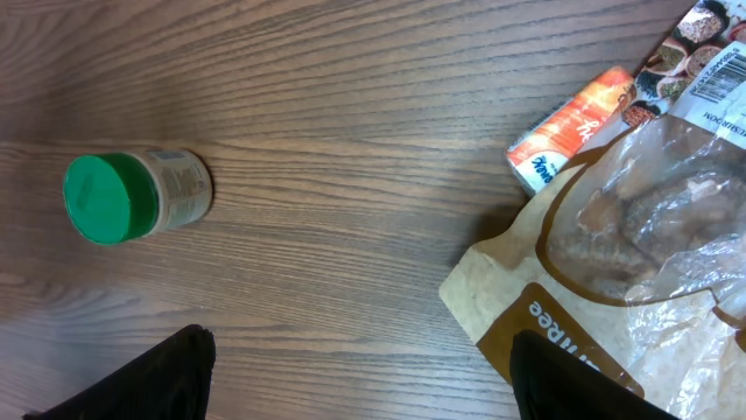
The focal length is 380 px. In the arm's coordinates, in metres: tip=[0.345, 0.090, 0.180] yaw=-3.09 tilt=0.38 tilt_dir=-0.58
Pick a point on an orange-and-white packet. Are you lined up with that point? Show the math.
Orange-and-white packet: pixel (544, 147)
Going straight down, the gripper lands at: (451, 205)
Offset right in the image: about 0.054 m
Offset up in the image: about 0.044 m
Image right, in the arm's axes = (cos(yaw), sin(yaw)) = (cos(-3.09), sin(-3.09)) = (-0.999, -0.052)
Image up, in the arm's axes = (-sin(yaw), cos(yaw)) = (0.052, -0.999)
Move = offset right * image right + offset up * image up = 0.054 * (-0.999, -0.052) + 0.044 * (0.052, -0.999) = (-0.052, -0.047) m
Goal = tip + move = (0.345, 0.090) + (-0.052, -0.047) = (0.293, 0.043) m
Distance to move = sqrt((-0.052)^2 + (-0.047)^2) = 0.070 m
Lined up (within 0.02 m)? 0.070 >= 0.02, so no
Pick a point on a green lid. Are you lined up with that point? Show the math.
Green lid: pixel (110, 187)
Going straight down, the gripper lands at: (451, 205)
Offset right in the image: about -0.225 m
Offset up in the image: about 0.014 m
Image right, in the arm's axes = (cos(yaw), sin(yaw)) = (cos(-3.09), sin(-3.09)) = (-0.999, -0.052)
Image up, in the arm's axes = (-sin(yaw), cos(yaw)) = (0.052, -0.999)
Move = offset right * image right + offset up * image up = -0.225 * (-0.999, -0.052) + 0.014 * (0.052, -0.999) = (0.226, -0.002) m
Goal = tip + move = (0.345, 0.090) + (0.226, -0.002) = (0.571, 0.088) m
Distance to move = sqrt(0.226^2 + (-0.002)^2) = 0.226 m
Lined up (within 0.02 m)? 0.226 >= 0.02, so no
